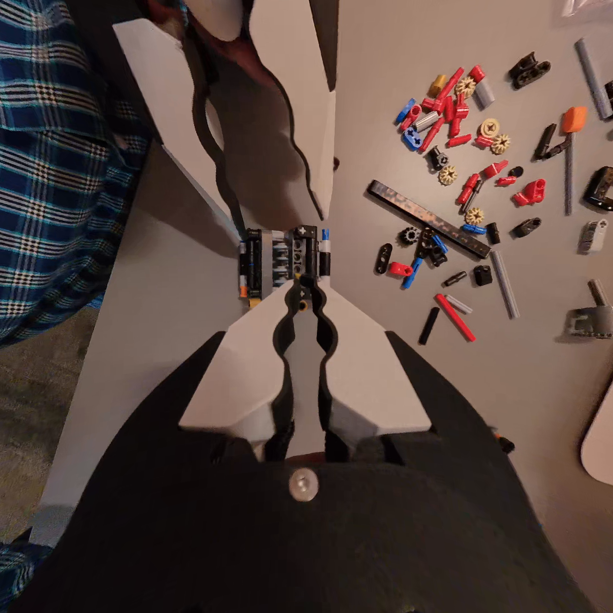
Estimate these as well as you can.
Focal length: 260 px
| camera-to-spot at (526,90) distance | 7 inches |
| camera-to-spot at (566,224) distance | 8 inches |
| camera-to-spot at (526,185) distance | 7 inches |
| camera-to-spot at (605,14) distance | 7 inches |
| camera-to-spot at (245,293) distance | 8 inches |
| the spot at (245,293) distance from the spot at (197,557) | 6 inches |
